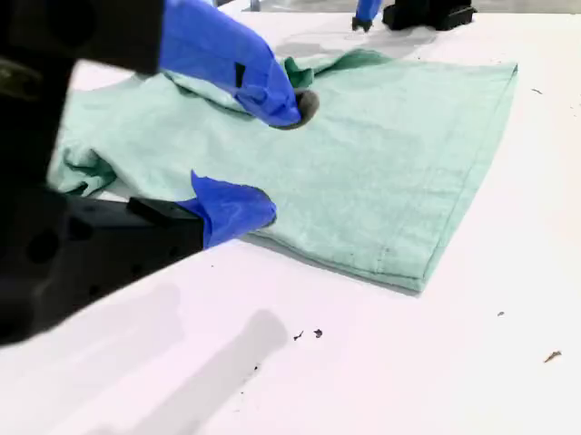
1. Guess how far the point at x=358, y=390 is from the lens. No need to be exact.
7 in
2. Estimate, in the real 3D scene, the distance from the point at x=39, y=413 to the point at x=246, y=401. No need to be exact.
4 in
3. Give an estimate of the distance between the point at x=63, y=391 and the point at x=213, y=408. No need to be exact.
4 in
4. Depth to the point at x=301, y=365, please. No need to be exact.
8 in
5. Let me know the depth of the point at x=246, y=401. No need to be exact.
7 in
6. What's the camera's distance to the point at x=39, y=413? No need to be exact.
7 in
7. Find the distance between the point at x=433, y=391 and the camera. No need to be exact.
7 in
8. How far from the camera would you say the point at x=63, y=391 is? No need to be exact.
8 in
